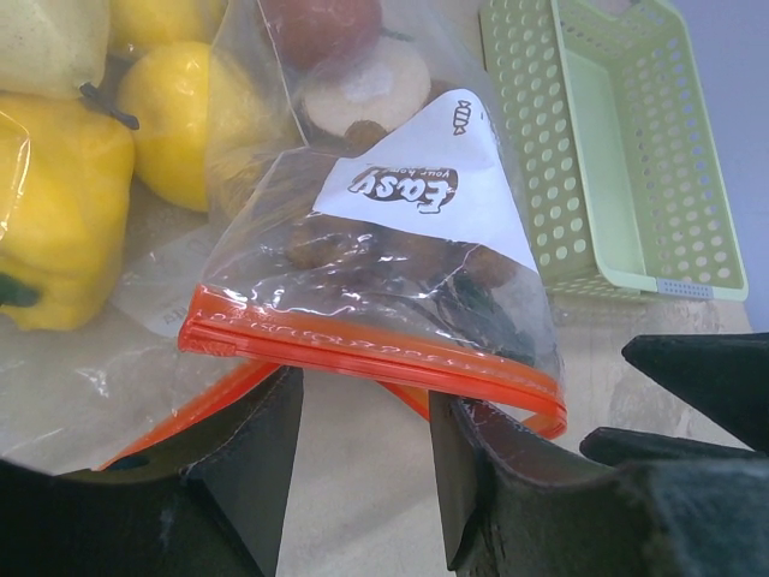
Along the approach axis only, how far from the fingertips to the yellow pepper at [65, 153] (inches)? 2.6 in along the approach axis.
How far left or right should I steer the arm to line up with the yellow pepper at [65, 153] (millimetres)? About 107 mm left.
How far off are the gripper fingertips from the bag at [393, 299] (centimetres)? The gap is 4.9 cm.
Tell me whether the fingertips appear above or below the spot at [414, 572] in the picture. In the picture, the fingertips are above the spot at [414, 572].
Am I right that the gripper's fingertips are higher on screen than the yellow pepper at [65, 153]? No.
